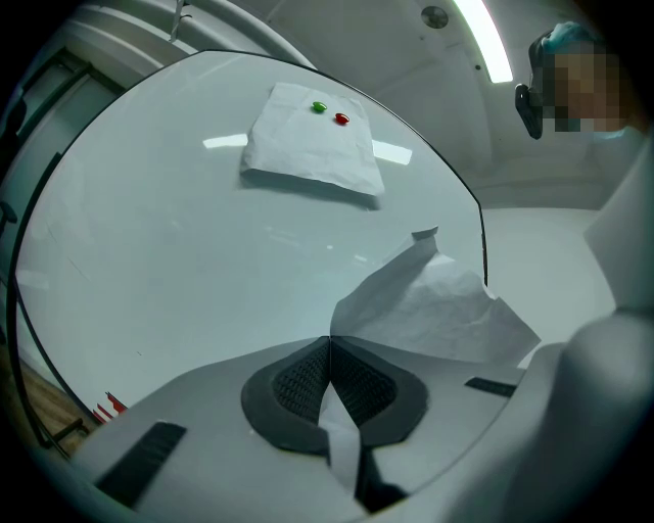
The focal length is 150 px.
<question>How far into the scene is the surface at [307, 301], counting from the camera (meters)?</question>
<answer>about 0.160 m</answer>
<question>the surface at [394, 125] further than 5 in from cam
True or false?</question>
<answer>true</answer>
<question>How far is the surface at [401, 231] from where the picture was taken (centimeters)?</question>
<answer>about 23.0 cm</answer>
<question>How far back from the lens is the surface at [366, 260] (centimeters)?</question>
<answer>about 19.6 cm</answer>
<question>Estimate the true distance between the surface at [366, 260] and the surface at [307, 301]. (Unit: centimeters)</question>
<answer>about 9.1 cm</answer>
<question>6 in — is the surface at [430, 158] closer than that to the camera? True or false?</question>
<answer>false</answer>
